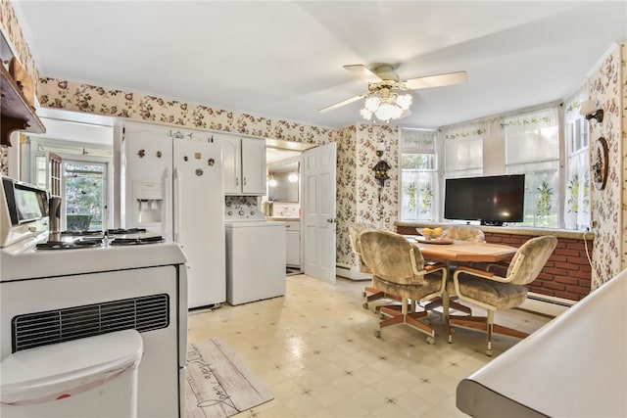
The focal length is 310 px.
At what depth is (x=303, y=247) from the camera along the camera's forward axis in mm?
5074

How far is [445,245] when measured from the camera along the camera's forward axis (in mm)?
2875

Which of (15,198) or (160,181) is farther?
(160,181)

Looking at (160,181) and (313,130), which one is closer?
(160,181)

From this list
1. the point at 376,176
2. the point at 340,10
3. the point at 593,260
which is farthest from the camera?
the point at 376,176

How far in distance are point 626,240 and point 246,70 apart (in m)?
3.39

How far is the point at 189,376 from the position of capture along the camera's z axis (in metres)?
2.06

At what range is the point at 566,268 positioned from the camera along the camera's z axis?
10.5ft

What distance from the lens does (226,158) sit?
3.93m

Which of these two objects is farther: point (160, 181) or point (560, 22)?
point (160, 181)

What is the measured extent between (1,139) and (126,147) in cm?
150

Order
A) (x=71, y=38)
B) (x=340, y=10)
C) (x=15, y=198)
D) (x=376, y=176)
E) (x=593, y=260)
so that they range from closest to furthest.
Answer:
(x=15, y=198) < (x=340, y=10) < (x=71, y=38) < (x=593, y=260) < (x=376, y=176)

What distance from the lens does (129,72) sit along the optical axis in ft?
9.66

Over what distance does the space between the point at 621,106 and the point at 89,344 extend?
11.9 feet

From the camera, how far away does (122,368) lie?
978 millimetres

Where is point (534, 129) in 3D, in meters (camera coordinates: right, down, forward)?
(2.81, -1.01, 3.91)

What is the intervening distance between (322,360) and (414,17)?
248cm

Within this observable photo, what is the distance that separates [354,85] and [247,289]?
2550 millimetres

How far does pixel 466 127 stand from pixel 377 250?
10.2ft

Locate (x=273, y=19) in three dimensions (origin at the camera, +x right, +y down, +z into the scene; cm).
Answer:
(-27, -128, 207)

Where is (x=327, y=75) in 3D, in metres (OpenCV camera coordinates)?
(0.14, -1.28, 2.96)

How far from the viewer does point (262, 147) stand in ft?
13.8

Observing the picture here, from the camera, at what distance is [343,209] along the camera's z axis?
16.1ft
